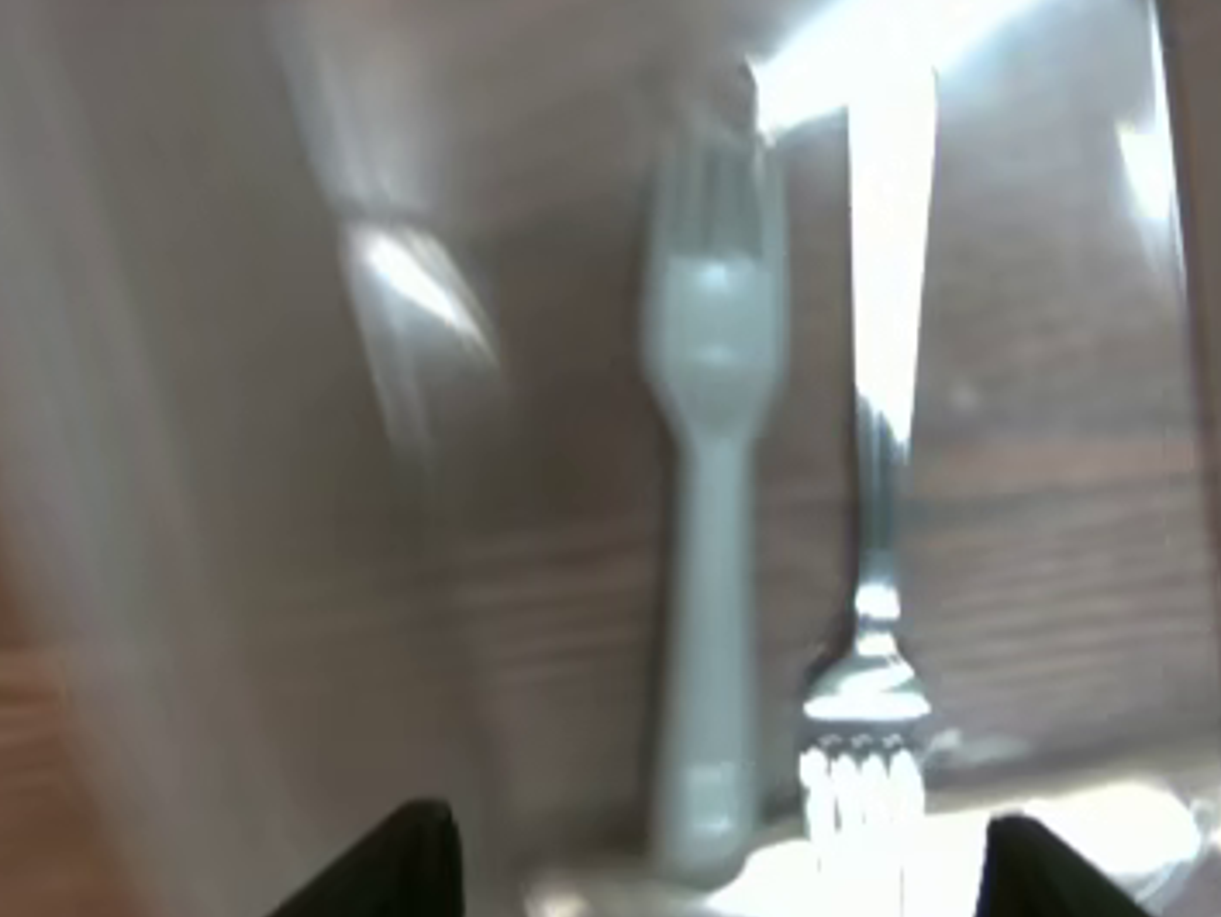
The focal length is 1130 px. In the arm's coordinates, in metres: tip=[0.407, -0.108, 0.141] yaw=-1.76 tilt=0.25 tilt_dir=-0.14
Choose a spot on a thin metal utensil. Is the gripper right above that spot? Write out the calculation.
Thin metal utensil: pixel (864, 711)
Where the gripper would land: (728, 474)
Error right in the picture ≈ 0.031 m
Error up in the picture ≈ -0.054 m
Picture right, in the arm's axes = (cos(yaw), sin(yaw)) = (cos(-1.76), sin(-1.76)) = (-0.188, -0.982)
Picture up, in the arm's axes = (-sin(yaw), cos(yaw)) = (0.982, -0.188)
Move = error right * picture right + error up * picture up = 0.031 * (-0.188, -0.982) + (-0.054) * (0.982, -0.188) = (-0.059, -0.020) m
Target = tip + move = (0.407, -0.108) + (-0.059, -0.020) = (0.348, -0.128) m
Length of the move = sqrt((-0.059)^2 + (-0.020)^2) = 0.062 m
Lined up (within 0.02 m)? 0.062 >= 0.02, so no
